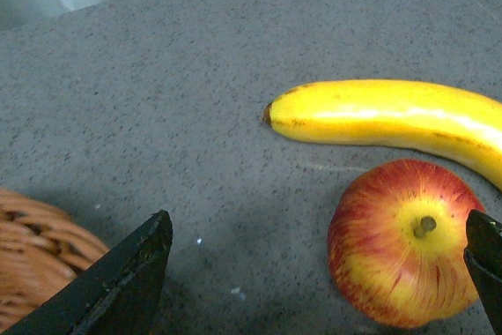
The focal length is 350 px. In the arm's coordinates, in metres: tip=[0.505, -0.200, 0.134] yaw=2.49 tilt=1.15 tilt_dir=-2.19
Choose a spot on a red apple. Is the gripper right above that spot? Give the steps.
Red apple: at (405, 245)
Spot straight below the gripper: (305, 297)
Offset right in the image ≈ 0.037 m
Offset up in the image ≈ 0.004 m
Image right, in the arm's axes = (cos(yaw), sin(yaw)) = (cos(2.49), sin(2.49)) = (-0.795, 0.606)
Image up, in the arm's axes = (-sin(yaw), cos(yaw)) = (-0.606, -0.795)
Move = offset right × image right + offset up × image up = 0.037 × (-0.795, 0.606) + 0.004 × (-0.606, -0.795) = (-0.032, 0.019) m
Goal = tip + move = (0.505, -0.200) + (-0.032, 0.019) = (0.473, -0.181) m
Length of the move = √((-0.032)² + 0.019²) = 0.037 m
Lined up (within 0.02 m)? 0.037 ≥ 0.02, so no
